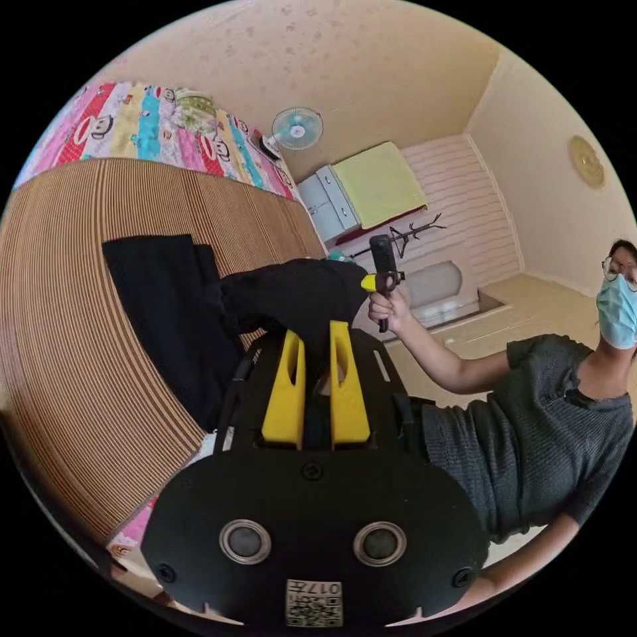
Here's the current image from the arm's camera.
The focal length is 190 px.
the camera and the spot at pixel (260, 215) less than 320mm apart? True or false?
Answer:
false
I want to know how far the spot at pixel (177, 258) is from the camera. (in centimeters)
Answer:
The camera is 32.8cm from the spot at pixel (177, 258).
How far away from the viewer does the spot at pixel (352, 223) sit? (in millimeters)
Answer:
It's about 1790mm away.
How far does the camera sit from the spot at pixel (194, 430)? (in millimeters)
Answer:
About 278mm.
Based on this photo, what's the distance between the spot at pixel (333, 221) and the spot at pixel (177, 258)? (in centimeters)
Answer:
roughly 183.6cm
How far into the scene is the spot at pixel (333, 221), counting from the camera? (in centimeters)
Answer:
That's 183.1cm.
